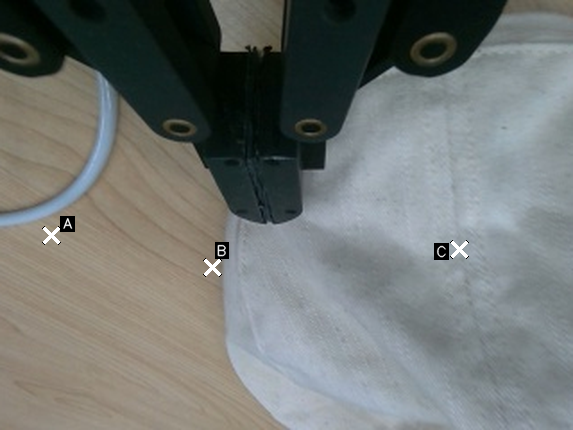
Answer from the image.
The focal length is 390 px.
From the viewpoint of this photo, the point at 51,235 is 0.169 m away.
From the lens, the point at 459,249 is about 0.120 m away.
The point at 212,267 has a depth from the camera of 0.177 m.
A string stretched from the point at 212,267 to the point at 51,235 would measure 0.069 m.
